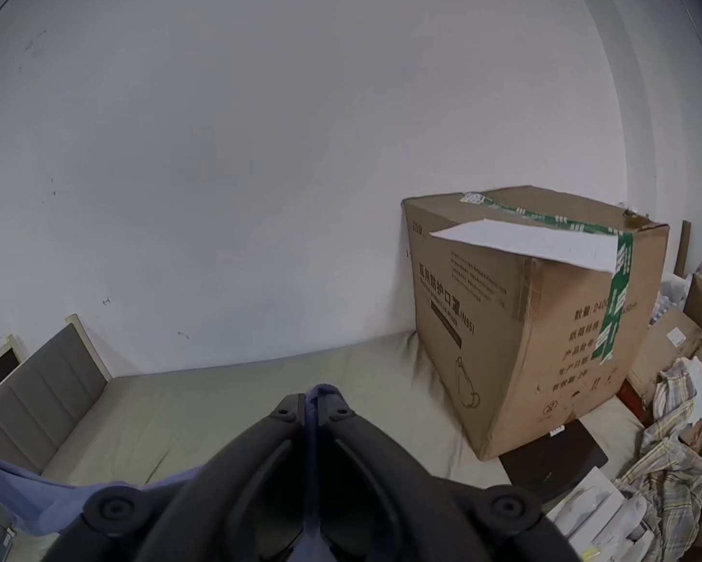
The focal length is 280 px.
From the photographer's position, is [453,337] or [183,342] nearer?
[453,337]

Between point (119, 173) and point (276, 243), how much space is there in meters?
0.647

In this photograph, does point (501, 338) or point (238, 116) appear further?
point (238, 116)

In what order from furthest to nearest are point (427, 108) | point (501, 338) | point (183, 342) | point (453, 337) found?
point (183, 342), point (427, 108), point (453, 337), point (501, 338)

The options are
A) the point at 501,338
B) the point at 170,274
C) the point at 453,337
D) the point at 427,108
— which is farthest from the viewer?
the point at 170,274

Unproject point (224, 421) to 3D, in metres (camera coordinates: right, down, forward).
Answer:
(-0.384, 0.448, 0.727)

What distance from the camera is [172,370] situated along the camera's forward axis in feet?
3.304

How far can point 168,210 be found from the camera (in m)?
0.775

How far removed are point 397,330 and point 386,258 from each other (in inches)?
11.77

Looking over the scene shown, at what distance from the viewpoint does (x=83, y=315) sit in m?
0.854

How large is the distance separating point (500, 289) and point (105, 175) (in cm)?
122.8

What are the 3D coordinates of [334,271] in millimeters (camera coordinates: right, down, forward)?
(-57, -33, 940)

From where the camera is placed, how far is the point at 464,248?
53.4 centimetres

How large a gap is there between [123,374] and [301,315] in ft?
3.298

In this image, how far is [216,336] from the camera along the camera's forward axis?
0.975m

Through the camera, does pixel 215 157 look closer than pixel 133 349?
Yes

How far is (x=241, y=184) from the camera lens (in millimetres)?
787

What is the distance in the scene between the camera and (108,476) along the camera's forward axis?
1.534ft

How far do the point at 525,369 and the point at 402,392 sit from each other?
0.439 meters

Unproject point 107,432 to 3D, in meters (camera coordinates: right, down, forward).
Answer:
(-0.881, 0.579, 0.633)

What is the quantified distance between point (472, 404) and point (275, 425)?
0.635m

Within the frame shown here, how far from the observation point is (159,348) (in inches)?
37.98

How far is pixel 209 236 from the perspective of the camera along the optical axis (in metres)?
0.834
